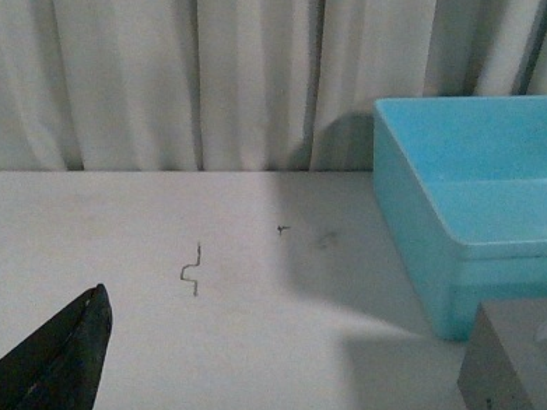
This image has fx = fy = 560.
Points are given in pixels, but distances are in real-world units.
The direct distance between the spot at pixel (375, 132) and the spot at pixel (508, 371) works out to 29.3 centimetres.
Looking through the camera, the spot at pixel (508, 371) is about 31.9 centimetres away.
The spot at pixel (114, 45) and the spot at pixel (116, 407) are 33.4 centimetres apart.
From the viewpoint of this photo, the spot at pixel (141, 198) is 59.1 centimetres away.
Along the camera's viewing axis, the spot at pixel (116, 407) is 38.2 centimetres out.
Seen from the camera, of the spot at pixel (232, 270) and the spot at pixel (143, 119) the further one is the spot at pixel (143, 119).
The spot at pixel (375, 132) is at a depth of 55.8 centimetres.
The image puts the spot at pixel (114, 45) at a depth of 53.7 centimetres.
